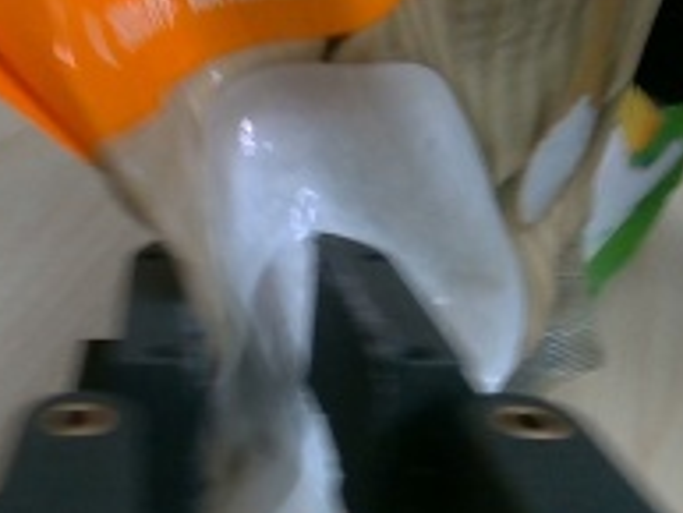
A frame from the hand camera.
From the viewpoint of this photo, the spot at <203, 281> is 9.5 cm away.
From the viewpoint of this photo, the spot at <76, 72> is 7.9 cm away.
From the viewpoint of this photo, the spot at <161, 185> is 9.1 cm away.
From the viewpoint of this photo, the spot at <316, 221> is 10.5 cm away.
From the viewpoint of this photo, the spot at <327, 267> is 9.7 cm away.
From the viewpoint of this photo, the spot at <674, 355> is 25.9 cm away.
